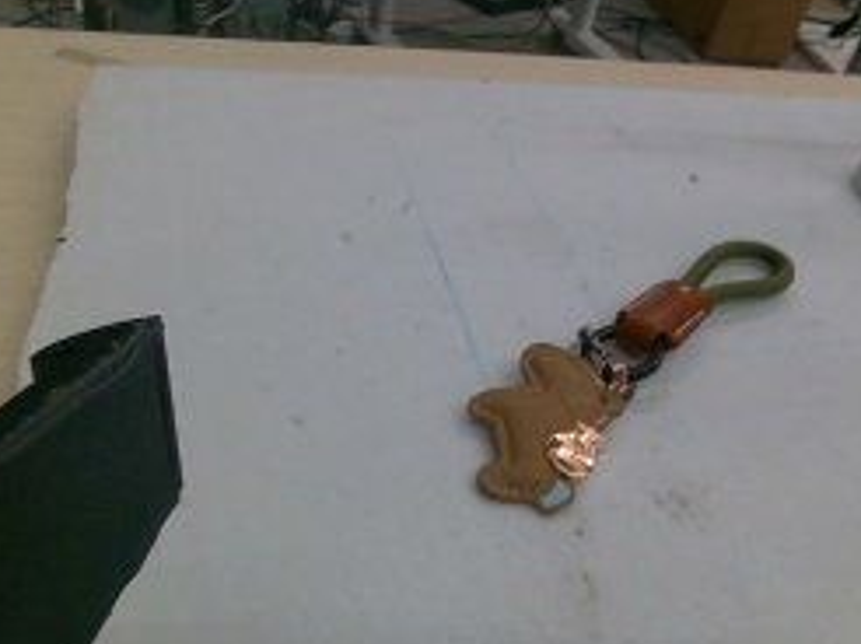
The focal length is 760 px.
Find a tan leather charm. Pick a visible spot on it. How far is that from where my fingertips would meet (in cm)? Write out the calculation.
Where the fingertips would meet: pixel (527, 357), depth ~ 11.4 cm
Tan leather charm: pixel (547, 418), depth ~ 22.5 cm
Forward = object depth - fingertip depth = 22.5 - 11.4 = 11.1 cm
Right of the fingertips ~ 1.6 cm
Down from the fingertips ~ 2.5 cm
Distance = sqrt(forward**2 + right**2 + down**2) = sqrt(11.1**2 + 1.6**2 + 2.5**2) = 11.5 cm
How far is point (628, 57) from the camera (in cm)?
220.1
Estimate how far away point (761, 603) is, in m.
0.20
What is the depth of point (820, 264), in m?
0.33
